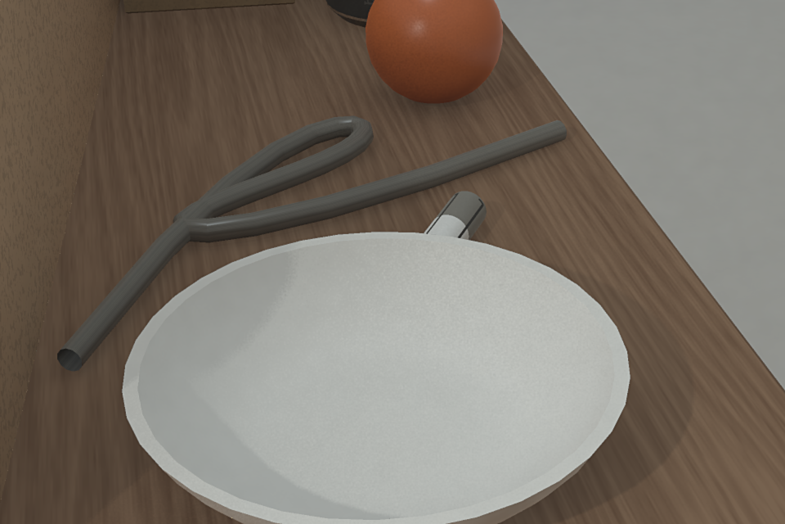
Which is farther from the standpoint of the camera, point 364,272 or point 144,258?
point 144,258

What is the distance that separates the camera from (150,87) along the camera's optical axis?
446mm

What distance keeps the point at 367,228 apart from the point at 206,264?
0.04 m

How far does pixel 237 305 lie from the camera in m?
0.30

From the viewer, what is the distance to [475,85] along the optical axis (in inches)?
16.39

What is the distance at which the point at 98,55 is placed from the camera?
44.9 cm

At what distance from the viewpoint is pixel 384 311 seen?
12.21 inches

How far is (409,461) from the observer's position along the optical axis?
273 millimetres

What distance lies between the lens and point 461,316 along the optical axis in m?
0.31

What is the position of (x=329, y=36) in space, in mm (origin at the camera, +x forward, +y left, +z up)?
(479, 22, 80)

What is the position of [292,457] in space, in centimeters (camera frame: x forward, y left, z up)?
(27.5, 2.0, -4.0)

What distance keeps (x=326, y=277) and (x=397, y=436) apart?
0.156 feet

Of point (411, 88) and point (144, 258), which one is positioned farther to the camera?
point (411, 88)

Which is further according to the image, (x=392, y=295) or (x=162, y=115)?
(x=162, y=115)

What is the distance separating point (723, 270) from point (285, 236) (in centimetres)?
137.0

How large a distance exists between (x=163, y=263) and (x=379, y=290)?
0.209 ft

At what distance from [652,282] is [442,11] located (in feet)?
0.37

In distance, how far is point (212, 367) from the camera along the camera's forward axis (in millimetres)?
291

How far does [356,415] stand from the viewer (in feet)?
0.94

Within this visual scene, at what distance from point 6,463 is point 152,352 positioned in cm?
3.8

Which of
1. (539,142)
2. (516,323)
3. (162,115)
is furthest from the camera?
(162,115)

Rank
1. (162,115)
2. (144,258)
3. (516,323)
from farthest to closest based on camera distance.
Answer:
1. (162,115)
2. (144,258)
3. (516,323)

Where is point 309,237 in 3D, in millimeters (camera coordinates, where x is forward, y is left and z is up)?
(359, 22, 7)
